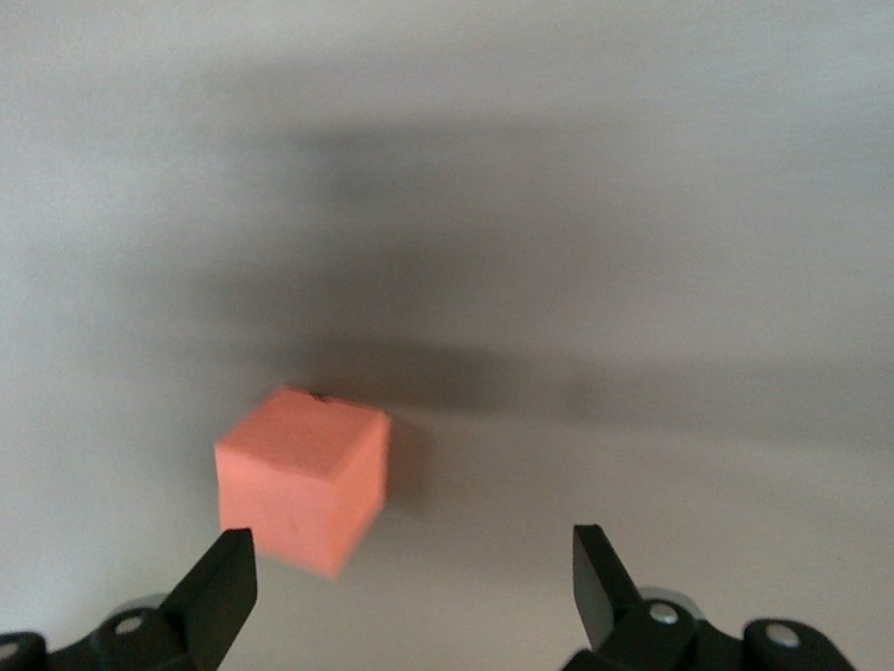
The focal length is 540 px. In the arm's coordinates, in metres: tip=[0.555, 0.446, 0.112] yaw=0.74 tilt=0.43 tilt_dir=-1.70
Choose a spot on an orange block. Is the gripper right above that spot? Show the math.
Orange block: pixel (302, 462)
Spot straight below the gripper: (504, 372)
Offset right in the picture ≈ -0.073 m
Offset up in the picture ≈ -0.020 m
Picture right, in the arm's axes = (cos(yaw), sin(yaw)) = (cos(0.74), sin(0.74)) = (0.738, 0.674)
Picture up, in the arm's axes = (-sin(yaw), cos(yaw)) = (-0.674, 0.738)
Move = offset right × picture right + offset up × picture up = -0.073 × (0.738, 0.674) + (-0.020) × (-0.674, 0.738) = (-0.040, -0.064) m
New position = tip + move = (0.555, 0.446) + (-0.040, -0.064) = (0.515, 0.382) m
Distance to move = √((-0.040)² + (-0.064)²) = 0.075 m
Lined up (within 0.02 m)? 0.075 ≥ 0.02, so no
